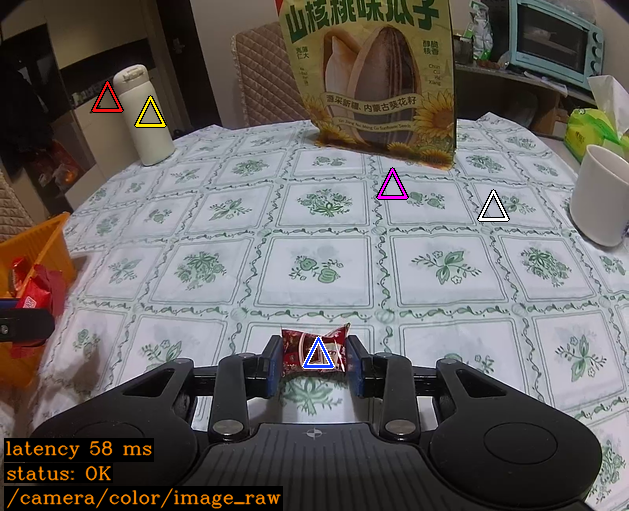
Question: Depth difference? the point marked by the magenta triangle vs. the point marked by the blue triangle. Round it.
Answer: 6 inches

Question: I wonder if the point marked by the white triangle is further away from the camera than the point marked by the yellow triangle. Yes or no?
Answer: no

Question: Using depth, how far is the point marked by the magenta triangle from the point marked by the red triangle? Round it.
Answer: 99 inches

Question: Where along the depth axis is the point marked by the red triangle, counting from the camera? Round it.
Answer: 62 inches

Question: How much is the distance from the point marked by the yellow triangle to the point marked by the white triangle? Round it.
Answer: 20 inches

